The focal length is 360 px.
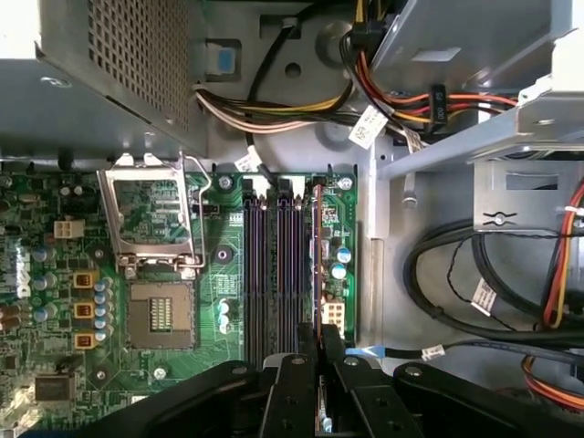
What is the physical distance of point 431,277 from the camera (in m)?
0.235

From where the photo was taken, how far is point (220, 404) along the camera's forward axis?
0.313ft

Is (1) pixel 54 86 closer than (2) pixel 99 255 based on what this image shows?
Yes

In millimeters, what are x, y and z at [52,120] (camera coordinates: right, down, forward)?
(-85, -36, 126)

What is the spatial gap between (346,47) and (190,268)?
14.7 centimetres

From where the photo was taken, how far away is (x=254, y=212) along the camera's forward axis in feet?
0.690

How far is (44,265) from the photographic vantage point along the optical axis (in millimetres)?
216

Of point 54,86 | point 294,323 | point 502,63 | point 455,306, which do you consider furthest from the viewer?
point 455,306

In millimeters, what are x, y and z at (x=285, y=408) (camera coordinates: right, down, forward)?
(-2, 44, 85)

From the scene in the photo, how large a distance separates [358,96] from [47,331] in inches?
9.34

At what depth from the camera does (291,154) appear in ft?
0.738

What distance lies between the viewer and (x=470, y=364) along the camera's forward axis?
0.235m

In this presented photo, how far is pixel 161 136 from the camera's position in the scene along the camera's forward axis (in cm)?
15.4

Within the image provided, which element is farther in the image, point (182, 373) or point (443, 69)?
point (182, 373)

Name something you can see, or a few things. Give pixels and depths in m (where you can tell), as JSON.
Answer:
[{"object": "metal drive cage", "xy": [456, 147], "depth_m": 0.114}, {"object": "open CPU socket", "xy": [161, 314], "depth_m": 0.217}, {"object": "ram", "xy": [318, 255]}]

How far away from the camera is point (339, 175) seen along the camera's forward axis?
0.217m

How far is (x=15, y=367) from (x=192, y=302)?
0.382 ft

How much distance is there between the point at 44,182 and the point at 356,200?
188 mm
